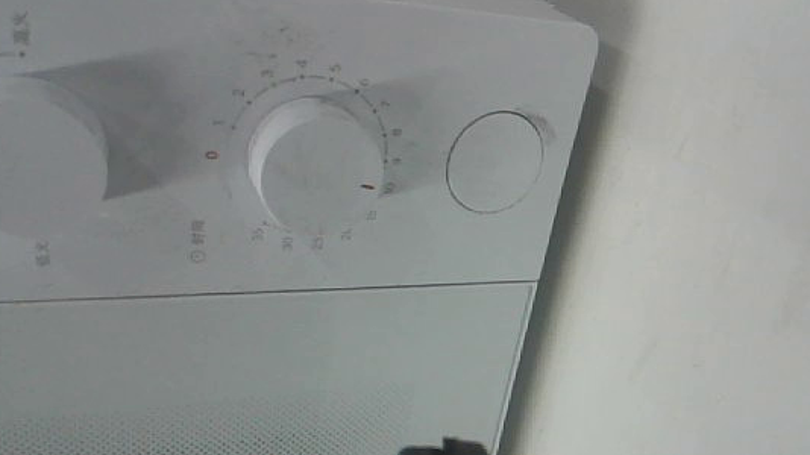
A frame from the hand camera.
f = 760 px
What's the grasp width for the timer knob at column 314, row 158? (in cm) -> ~3.9cm
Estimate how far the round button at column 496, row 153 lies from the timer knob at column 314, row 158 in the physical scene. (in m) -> ~0.068m
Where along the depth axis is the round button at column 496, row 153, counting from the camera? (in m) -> ~0.253m
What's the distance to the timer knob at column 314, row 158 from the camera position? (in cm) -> ~21.3cm
